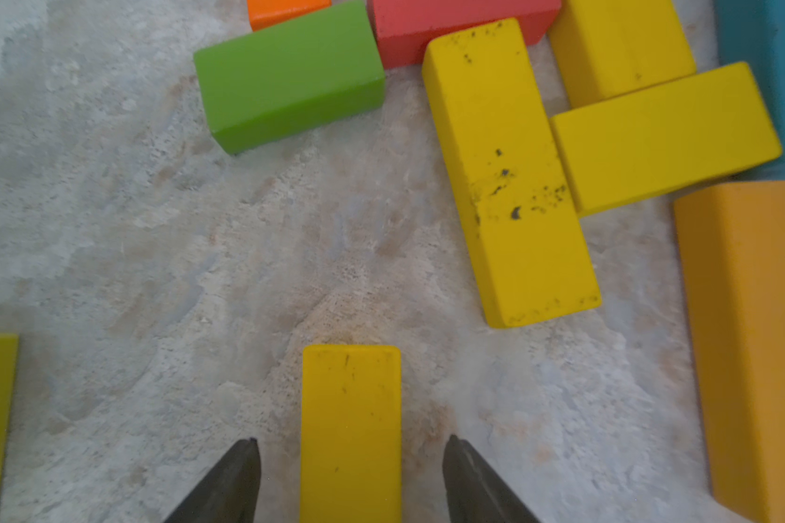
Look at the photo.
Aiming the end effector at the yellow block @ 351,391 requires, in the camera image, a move up.
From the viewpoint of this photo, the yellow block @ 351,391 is 9.0 cm away.
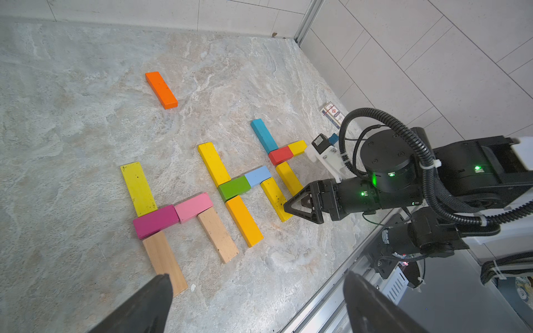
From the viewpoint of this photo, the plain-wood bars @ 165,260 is 27.1 cm away.
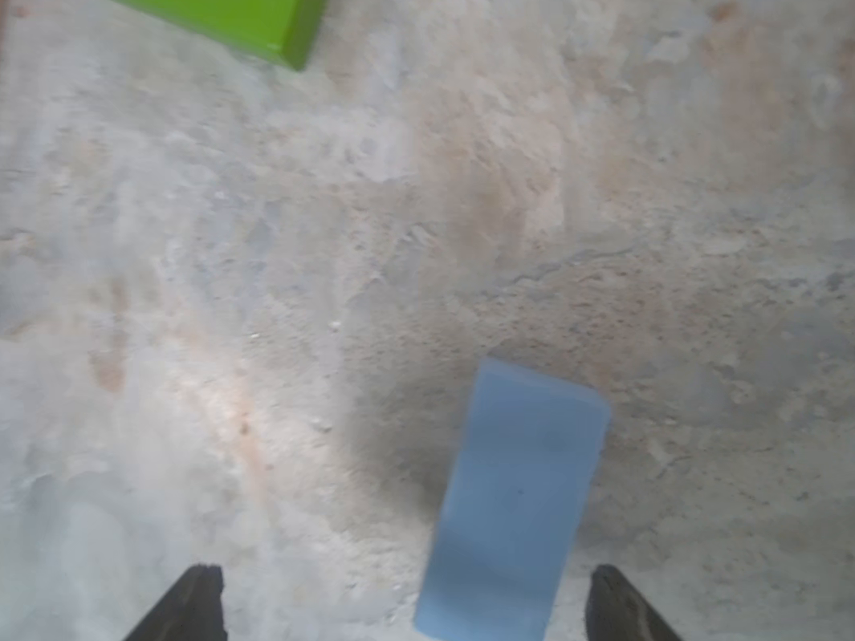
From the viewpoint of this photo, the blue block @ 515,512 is 11.5 cm away.
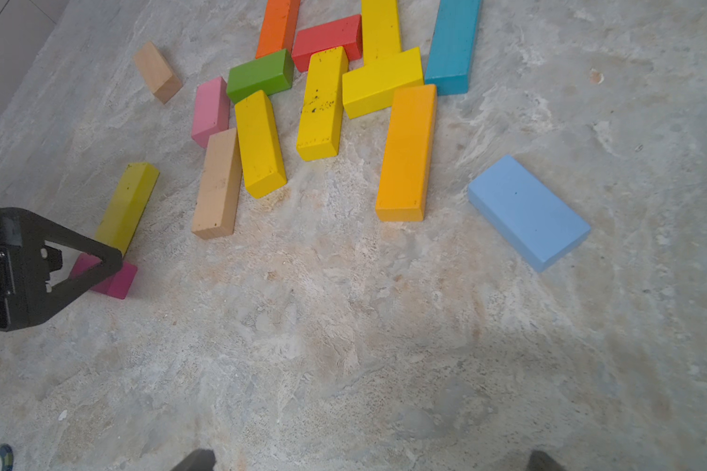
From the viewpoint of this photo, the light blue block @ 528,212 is 17.0 cm away.
